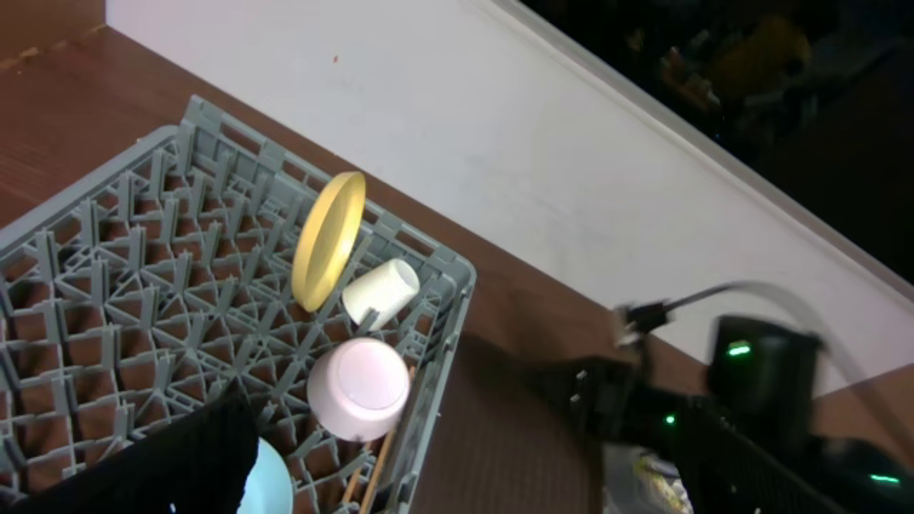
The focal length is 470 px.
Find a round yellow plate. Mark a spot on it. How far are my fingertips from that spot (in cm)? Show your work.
Where the fingertips would meet: pixel (455, 421), depth ~ 9.5 cm
Round yellow plate: pixel (334, 216), depth ~ 55.7 cm
Forward = object depth - fingertip depth = 55.7 - 9.5 = 46.2 cm
Right of the fingertips ~ -14.9 cm
Down from the fingertips ~ -8.3 cm
Distance = sqrt(forward**2 + right**2 + down**2) = sqrt(46.2**2 + (-14.9)**2 + (-8.3)**2) = 49.2 cm
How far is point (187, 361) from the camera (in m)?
0.513
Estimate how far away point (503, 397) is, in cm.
71.9
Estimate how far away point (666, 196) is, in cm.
78.6
